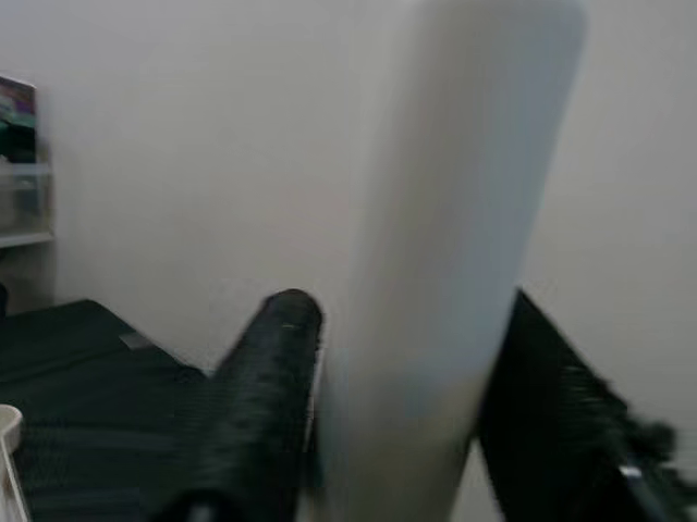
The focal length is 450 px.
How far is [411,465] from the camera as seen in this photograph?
0.07 m

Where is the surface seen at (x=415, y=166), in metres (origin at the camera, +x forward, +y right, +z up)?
(0.060, 0.009, 0.013)

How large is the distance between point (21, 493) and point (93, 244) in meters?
0.47

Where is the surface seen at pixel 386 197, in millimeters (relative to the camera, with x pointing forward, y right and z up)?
(62, 5, 9)

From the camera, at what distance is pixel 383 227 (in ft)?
0.20

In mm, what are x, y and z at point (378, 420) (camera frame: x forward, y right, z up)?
(67, 4, -24)

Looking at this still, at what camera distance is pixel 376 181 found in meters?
0.06

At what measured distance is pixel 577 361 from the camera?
67 mm

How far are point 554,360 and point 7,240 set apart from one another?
96.2 centimetres

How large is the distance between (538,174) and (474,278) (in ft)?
0.06

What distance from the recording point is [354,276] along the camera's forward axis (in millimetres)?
68

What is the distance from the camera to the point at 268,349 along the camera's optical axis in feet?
0.21

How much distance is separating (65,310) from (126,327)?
0.14 m

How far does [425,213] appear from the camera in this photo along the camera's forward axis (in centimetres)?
6.0

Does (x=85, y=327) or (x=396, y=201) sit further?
(x=85, y=327)

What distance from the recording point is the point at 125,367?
2.440ft

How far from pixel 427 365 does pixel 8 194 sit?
0.93 metres

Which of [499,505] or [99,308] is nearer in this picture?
[499,505]

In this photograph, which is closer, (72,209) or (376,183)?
(376,183)

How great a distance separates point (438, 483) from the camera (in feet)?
0.24

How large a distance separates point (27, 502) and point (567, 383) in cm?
55.5
